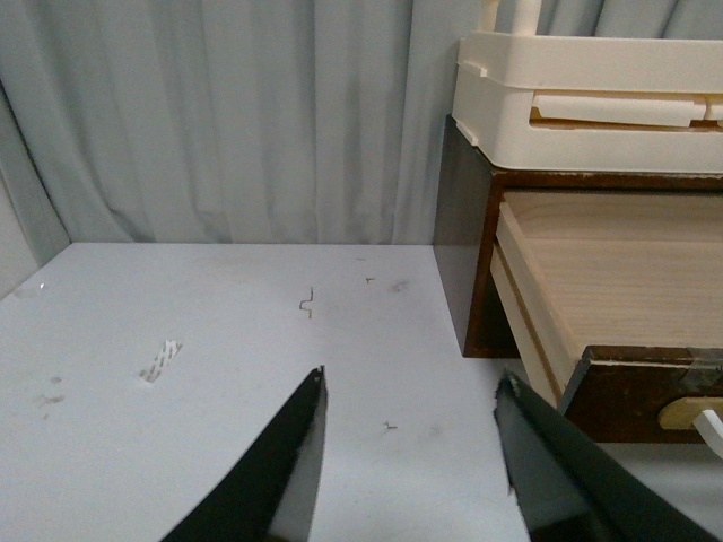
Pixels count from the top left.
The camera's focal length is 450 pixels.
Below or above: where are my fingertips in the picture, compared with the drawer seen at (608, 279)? Below.
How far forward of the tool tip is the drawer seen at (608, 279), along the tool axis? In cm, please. 26.6 centimetres.
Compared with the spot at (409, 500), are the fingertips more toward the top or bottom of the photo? Top.
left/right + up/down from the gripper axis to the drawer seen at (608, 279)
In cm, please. Right by 21.1 centimetres, down by 13.1 centimetres.
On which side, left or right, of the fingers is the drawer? Right.
